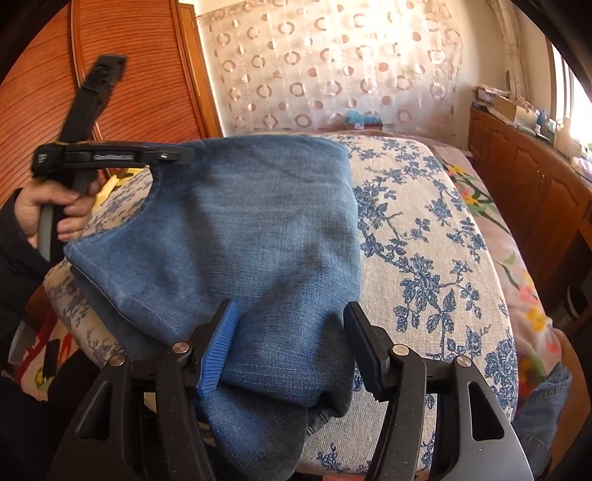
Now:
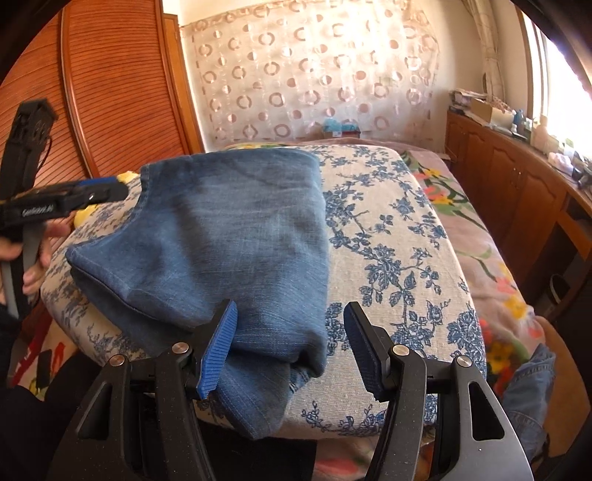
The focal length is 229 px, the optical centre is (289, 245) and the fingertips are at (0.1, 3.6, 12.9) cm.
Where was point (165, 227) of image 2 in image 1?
[172, 224]
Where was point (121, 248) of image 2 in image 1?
[123, 245]
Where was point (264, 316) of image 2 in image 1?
[280, 354]
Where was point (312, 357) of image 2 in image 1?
[335, 397]
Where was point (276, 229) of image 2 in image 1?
[300, 236]
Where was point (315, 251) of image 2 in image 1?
[346, 264]
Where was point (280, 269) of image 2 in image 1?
[302, 291]
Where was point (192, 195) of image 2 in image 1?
[203, 186]
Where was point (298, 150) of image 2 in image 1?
[323, 139]
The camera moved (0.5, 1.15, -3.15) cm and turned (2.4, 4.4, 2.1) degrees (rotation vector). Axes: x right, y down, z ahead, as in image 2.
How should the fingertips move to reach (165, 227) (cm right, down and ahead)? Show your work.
In image 1: (172, 224)
Lens distortion: too large to triangulate
Depth ≈ 21.7 cm
Right of the camera ≈ -13.2 cm
Down from the camera ≈ -1.9 cm
From the fingertips = (right, down, depth) - fingertips = (-13.2, -1.9, 21.7) - (0.1, 3.6, 12.9) = (-13.3, -5.5, 8.8) cm
If I closed now, would that point be between the fingertips? no
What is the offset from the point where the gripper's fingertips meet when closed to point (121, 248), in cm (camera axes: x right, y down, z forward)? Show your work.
In image 1: (123, 245)
Lens distortion: too large to triangulate
Depth ≈ 19.7 cm
Right of the camera ≈ -18.0 cm
Down from the camera ≈ 0.3 cm
From the fingertips = (right, down, depth) - fingertips = (-18.0, 0.3, 19.7) - (0.1, 3.6, 12.9) = (-18.1, -3.3, 6.8) cm
If I closed now, would that point be between the fingertips? no
